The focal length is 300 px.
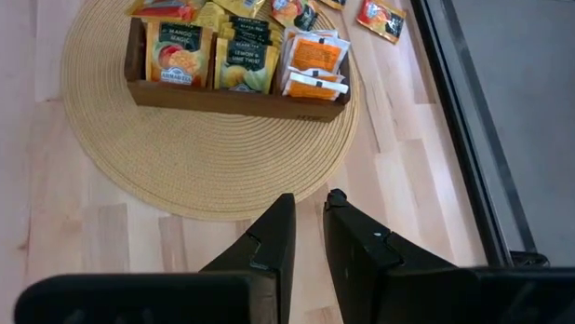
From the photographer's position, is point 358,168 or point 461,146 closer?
point 358,168

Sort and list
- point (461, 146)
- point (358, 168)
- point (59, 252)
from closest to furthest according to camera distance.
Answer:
point (59, 252) → point (358, 168) → point (461, 146)

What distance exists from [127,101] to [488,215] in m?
0.491

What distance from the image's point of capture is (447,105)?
1.515 feet

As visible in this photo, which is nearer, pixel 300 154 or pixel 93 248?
pixel 93 248

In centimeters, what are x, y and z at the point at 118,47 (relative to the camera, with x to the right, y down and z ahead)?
(-20.4, -13.8, 36.0)

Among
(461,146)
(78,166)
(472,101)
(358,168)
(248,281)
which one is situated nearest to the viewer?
(248,281)

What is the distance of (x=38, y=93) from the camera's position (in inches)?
12.84

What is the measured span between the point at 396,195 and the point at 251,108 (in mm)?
223

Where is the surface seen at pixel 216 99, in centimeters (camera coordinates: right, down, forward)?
(-7.9, -7.0, 33.7)

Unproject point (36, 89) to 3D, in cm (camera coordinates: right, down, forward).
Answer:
(-27.5, -7.9, 32.7)

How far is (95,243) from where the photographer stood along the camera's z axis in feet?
1.005

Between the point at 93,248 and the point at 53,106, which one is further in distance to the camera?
the point at 53,106

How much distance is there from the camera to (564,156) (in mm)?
1757

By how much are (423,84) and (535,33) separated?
2187 millimetres

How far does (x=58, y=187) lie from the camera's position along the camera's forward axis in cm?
31.0

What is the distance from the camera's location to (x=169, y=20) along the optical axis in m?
0.279

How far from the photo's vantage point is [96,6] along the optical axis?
36.6 cm

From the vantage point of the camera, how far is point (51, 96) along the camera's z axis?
0.329m

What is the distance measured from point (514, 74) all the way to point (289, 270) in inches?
90.15

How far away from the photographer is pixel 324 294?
351 millimetres

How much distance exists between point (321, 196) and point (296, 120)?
0.102 m

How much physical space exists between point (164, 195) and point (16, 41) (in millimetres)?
240
